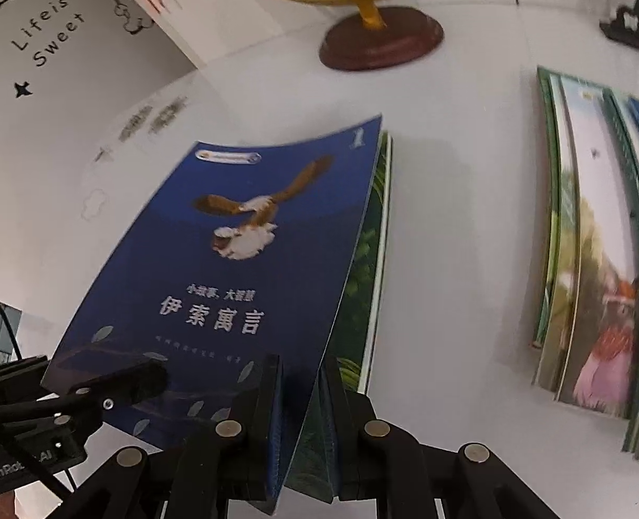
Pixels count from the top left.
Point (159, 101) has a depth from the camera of 462 millimetres.
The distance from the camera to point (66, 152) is 1072 millimetres.
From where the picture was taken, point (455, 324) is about 152 millimetres away.
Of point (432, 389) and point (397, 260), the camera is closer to point (432, 389).
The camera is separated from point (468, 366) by 140 millimetres.
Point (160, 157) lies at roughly 353 millimetres from the camera.
